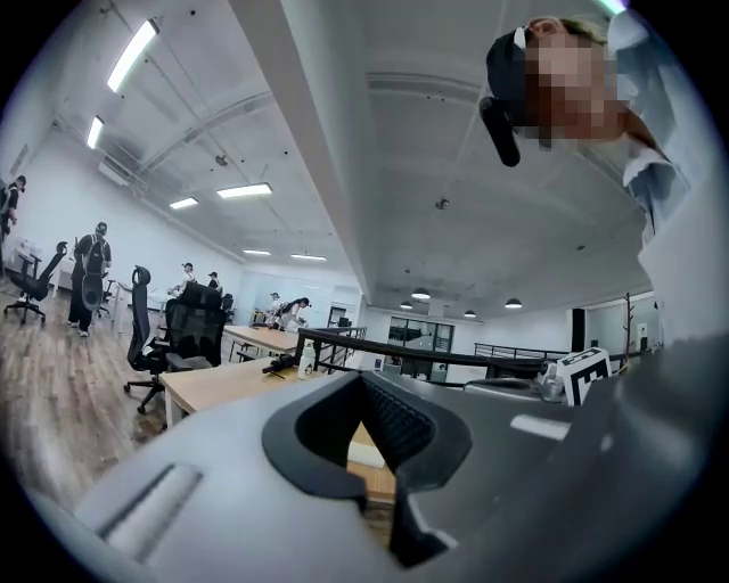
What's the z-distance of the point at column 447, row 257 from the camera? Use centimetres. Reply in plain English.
The range from the camera to the point at column 447, row 257 is 460 centimeters.
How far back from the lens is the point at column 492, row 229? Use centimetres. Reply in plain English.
Measured from the camera, the point at column 492, row 229 is 311 centimeters away.
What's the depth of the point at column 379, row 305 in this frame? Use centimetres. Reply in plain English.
From the viewpoint of this photo, the point at column 379, row 305 is 664 centimeters away.
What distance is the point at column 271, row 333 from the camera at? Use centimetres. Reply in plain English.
In camera coordinates, the point at column 271, row 333 has a depth of 215 centimeters.
